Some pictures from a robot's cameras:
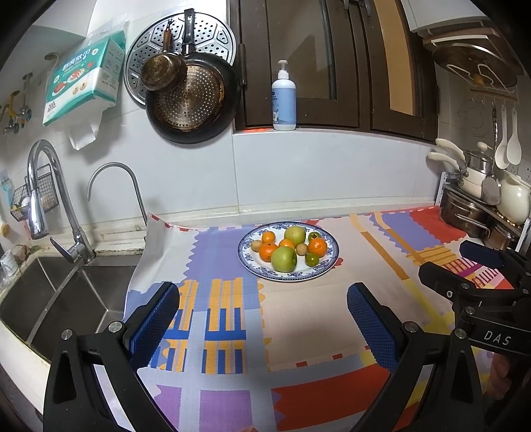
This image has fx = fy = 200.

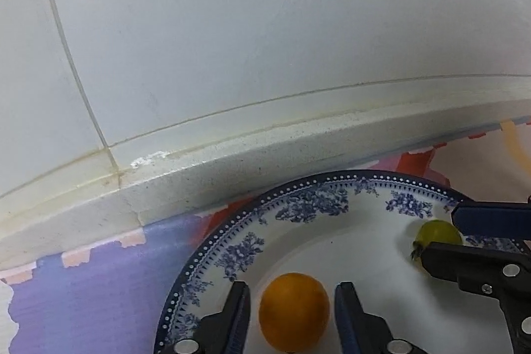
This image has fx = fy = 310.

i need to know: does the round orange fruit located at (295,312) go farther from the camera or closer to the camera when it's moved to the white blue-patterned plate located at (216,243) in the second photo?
farther

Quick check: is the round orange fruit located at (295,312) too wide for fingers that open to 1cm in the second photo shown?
Yes

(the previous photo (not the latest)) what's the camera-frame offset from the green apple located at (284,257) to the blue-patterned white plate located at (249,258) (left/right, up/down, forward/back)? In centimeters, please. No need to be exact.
7 left, 1 down, 5 forward

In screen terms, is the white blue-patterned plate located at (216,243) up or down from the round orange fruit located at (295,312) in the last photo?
up

